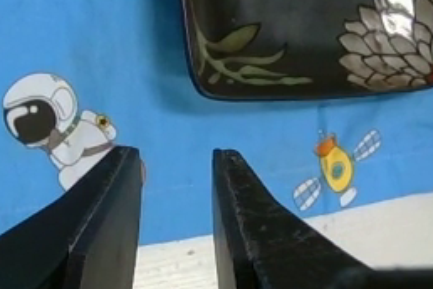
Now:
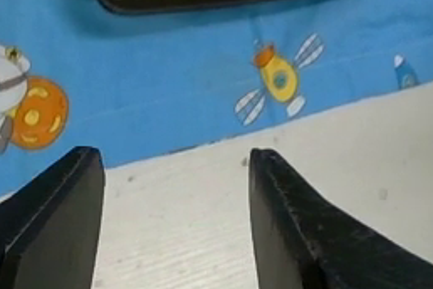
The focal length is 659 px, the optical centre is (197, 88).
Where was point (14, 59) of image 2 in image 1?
[102, 127]
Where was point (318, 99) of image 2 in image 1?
[368, 192]
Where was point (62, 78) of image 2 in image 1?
[143, 149]
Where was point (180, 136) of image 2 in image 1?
hidden
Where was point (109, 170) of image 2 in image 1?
[172, 242]
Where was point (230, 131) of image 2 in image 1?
hidden
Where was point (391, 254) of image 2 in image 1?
on the gripper
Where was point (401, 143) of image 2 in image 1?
out of view
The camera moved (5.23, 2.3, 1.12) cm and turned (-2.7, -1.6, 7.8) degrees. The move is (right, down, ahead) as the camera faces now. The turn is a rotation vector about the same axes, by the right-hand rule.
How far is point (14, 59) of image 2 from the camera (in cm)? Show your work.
In image 1: (102, 127)
Lens distortion: small
With the camera's turn undone = (102, 127) rotated by (2.7, 1.6, -7.8) degrees = (125, 107)
Disparity in x = 125 - 14 = 111 px
Pixels from centre = 125 - 197 = -72 px
Depth = (focal length * move right - pixels from centre * move ahead) / disparity = (659 * 5.23 - (-72) * 1.12) / 111 = (3446.57 - (-80.64)) / 111 = 3527.21 / 111 = 31.8 cm
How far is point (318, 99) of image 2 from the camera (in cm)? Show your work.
In image 1: (368, 192)
Lens distortion: small
With the camera's turn undone = (368, 192) rotated by (2.7, 1.6, -7.8) degrees = (397, 136)
Disparity in x = 397 - 318 = 79 px
Pixels from centre = 397 - 197 = 200 px
Depth = (focal length * move right - pixels from centre * move ahead) / disparity = (659 * 5.23 - 200 * 1.12) / 79 = (3446.57 - 224) / 79 = 3222.57 / 79 = 40.8 cm
